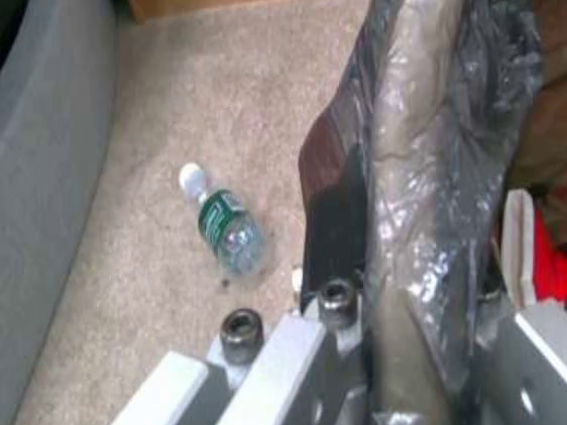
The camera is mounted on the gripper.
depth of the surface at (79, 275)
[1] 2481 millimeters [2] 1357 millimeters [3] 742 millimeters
3
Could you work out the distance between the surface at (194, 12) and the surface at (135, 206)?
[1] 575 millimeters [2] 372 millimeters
2
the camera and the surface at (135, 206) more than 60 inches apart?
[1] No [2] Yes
1
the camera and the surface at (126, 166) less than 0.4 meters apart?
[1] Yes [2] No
2
